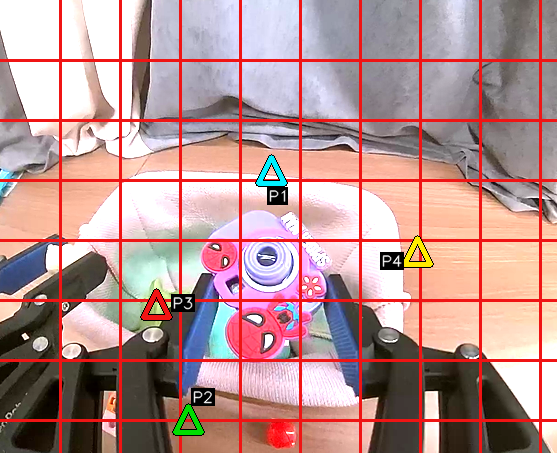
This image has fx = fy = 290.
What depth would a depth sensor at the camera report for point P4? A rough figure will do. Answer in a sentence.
Point P4 lies at roughly 30 centimeters from the camera.

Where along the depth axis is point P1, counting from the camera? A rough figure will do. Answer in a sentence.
The range from the camera to point P1 is 40 centimeters.

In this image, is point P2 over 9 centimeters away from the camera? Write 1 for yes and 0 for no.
1

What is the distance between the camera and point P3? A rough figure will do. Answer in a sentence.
Along the camera's viewing axis, point P3 is 19 centimeters out.

